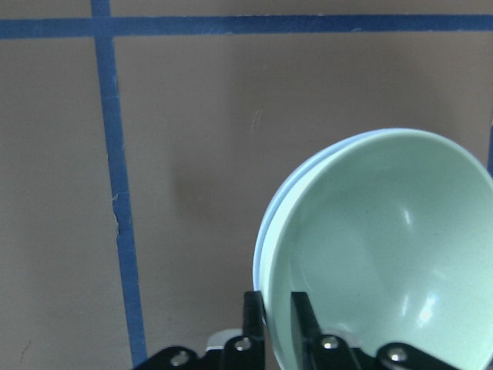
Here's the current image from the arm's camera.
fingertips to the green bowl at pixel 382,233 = 3.8 inches
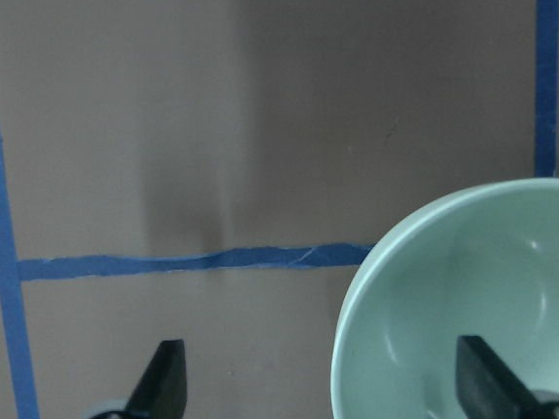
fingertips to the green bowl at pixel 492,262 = 3.4 inches
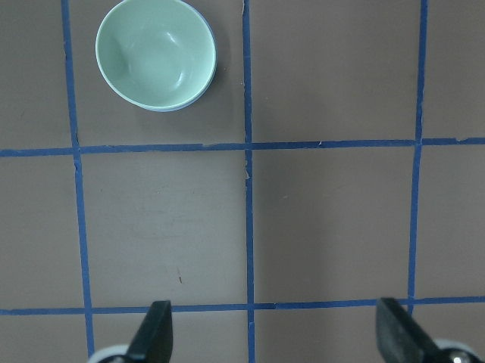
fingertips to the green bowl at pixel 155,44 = 16.0 inches
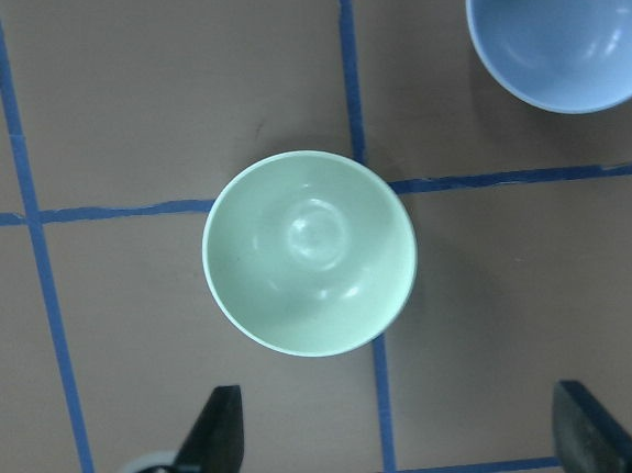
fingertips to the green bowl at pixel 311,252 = 8.6 inches
